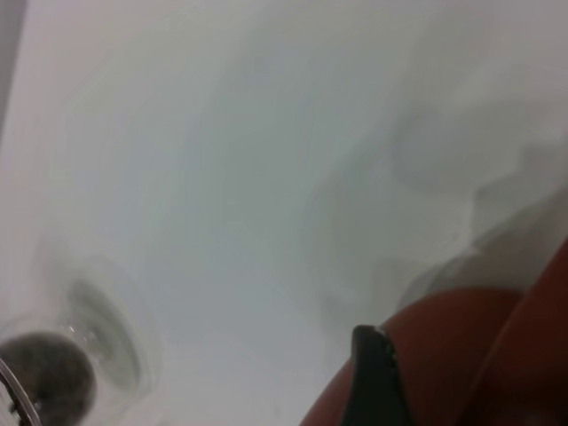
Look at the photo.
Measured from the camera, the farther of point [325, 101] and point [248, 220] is point [248, 220].
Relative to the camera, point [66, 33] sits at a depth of 25.2 centimeters.
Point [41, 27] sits 26.4 centimeters from the camera.
